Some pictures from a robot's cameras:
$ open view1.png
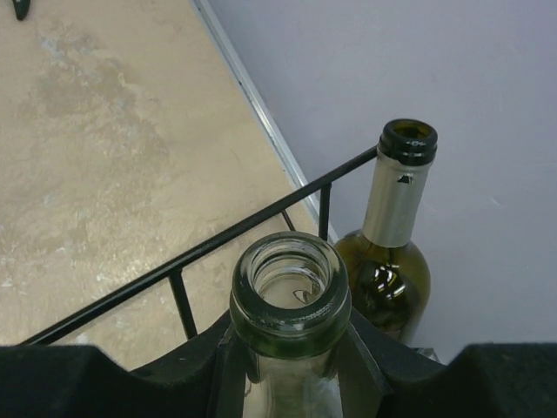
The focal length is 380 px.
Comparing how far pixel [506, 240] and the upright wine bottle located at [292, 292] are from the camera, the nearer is the upright wine bottle located at [292, 292].
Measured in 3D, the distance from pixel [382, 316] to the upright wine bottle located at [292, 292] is 13.8 cm.
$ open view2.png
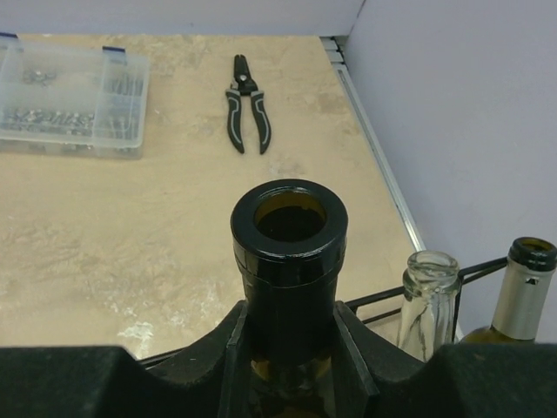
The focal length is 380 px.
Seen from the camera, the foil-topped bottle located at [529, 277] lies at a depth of 23.9 cm.
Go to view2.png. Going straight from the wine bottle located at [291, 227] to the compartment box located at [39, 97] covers 45.1 cm.
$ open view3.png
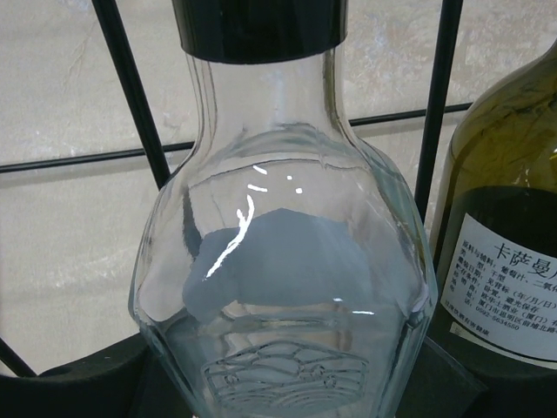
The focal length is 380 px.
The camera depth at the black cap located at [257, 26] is 7.2 cm.
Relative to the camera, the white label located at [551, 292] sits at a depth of 10.8 cm.
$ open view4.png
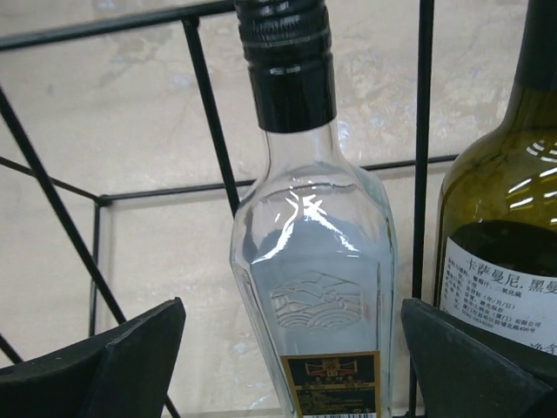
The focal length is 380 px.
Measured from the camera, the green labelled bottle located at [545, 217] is 12.9 cm away.
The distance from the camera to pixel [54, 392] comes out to 6.9 cm.
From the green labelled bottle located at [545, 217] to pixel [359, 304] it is 7.5 cm.
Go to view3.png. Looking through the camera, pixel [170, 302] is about 9.2 cm away.
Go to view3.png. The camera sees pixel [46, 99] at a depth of 27.6 cm.
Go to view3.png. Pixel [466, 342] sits 9.0 cm from the camera.
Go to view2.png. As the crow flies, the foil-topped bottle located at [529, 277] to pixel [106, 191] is 42.0 cm.
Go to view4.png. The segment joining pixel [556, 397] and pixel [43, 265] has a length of 39.9 cm.
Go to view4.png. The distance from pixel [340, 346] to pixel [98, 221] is 27.7 cm.
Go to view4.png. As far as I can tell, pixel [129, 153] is 36.8 cm from the camera.
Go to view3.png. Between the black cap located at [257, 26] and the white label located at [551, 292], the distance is 11.0 cm.
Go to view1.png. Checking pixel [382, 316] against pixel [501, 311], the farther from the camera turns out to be pixel [501, 311].
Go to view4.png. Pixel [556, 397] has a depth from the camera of 5.7 cm.
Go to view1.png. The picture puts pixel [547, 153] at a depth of 26.2 cm.
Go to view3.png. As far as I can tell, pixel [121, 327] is 25.8 cm from the camera.
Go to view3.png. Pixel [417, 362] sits 9.3 cm from the camera.
